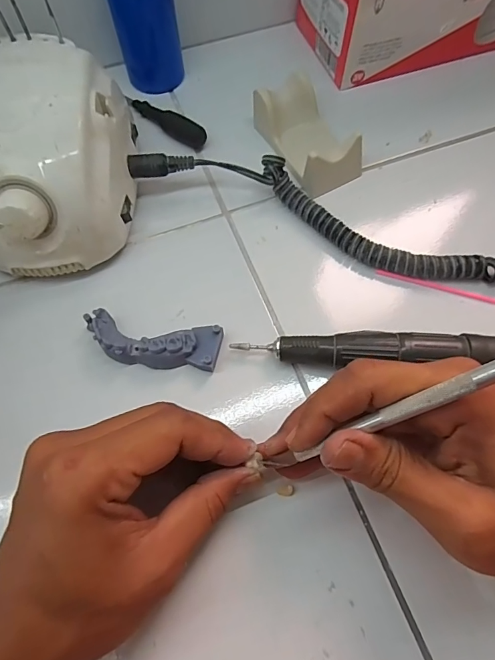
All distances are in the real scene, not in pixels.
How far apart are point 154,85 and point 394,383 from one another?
12.98 inches

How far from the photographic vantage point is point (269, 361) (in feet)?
0.895

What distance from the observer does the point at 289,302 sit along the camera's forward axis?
0.953ft

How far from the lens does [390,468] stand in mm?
182

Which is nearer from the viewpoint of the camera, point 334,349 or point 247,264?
point 334,349

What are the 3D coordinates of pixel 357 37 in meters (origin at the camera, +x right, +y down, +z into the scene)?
(0.085, -0.225, 0.326)

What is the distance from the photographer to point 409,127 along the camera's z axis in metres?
0.493

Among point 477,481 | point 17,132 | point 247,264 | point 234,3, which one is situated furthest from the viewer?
point 234,3

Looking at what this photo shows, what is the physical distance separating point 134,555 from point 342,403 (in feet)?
0.360

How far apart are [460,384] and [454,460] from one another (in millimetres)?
42

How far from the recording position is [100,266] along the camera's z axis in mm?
302

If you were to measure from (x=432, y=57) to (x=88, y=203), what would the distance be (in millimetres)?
315

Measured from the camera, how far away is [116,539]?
0.175 meters

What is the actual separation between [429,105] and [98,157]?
0.391m

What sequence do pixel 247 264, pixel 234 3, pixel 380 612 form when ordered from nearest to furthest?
1. pixel 380 612
2. pixel 247 264
3. pixel 234 3

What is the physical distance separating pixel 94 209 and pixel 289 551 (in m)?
0.233

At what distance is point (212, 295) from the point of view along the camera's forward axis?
11.63 inches

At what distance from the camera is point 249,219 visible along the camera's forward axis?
0.319m

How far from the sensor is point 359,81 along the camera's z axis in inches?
14.30

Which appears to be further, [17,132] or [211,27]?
[211,27]

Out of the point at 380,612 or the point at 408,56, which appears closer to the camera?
the point at 380,612

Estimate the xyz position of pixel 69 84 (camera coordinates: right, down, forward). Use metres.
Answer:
(-0.110, -0.153, 0.263)

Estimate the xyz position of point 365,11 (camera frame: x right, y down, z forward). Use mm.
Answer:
(87, -233, 310)
